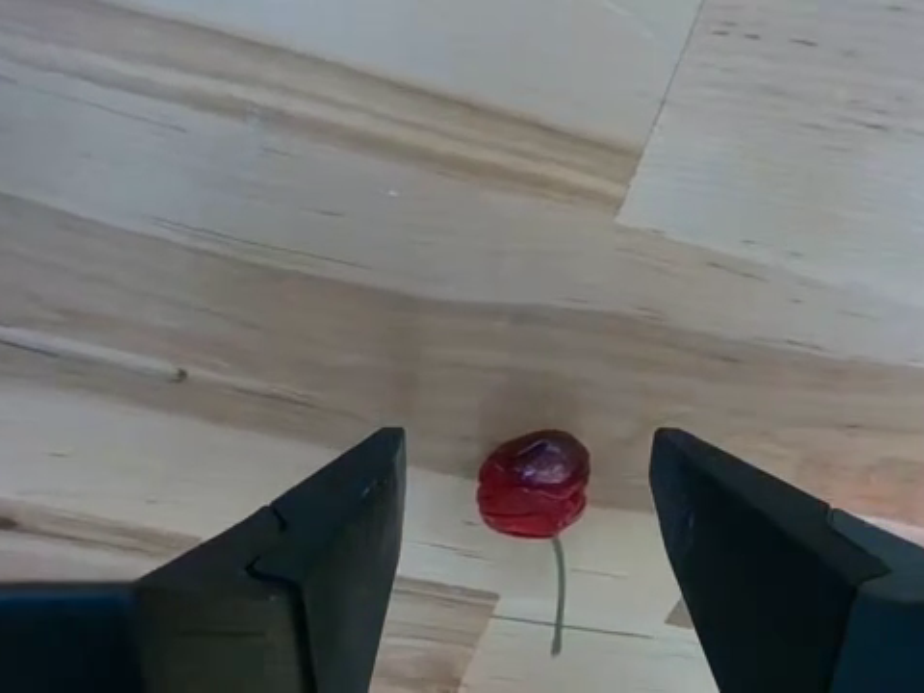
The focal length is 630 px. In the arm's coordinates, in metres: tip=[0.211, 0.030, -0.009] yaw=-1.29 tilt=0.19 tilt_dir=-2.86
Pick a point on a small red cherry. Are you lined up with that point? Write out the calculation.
Small red cherry: pixel (536, 484)
Where the gripper would land: (542, 461)
Error right in the picture ≈ -0.002 m
Error up in the picture ≈ 0.000 m
Picture right, in the arm's axes = (cos(yaw), sin(yaw)) = (cos(-1.29), sin(-1.29)) = (0.277, -0.961)
Picture up, in the arm's axes = (-sin(yaw), cos(yaw)) = (0.961, 0.277)
Move = error right × picture right + error up × picture up = -0.002 × (0.277, -0.961) + 0.000 × (0.961, 0.277) = (-0.001, 0.002) m
Target = tip + move = (0.211, 0.030) + (-0.001, 0.002) = (0.210, 0.032) m
Length of the move = √((-0.001)² + 0.002²) = 0.002 m
Lined up (within 0.02 m)? 0.002 < 0.02, so yes
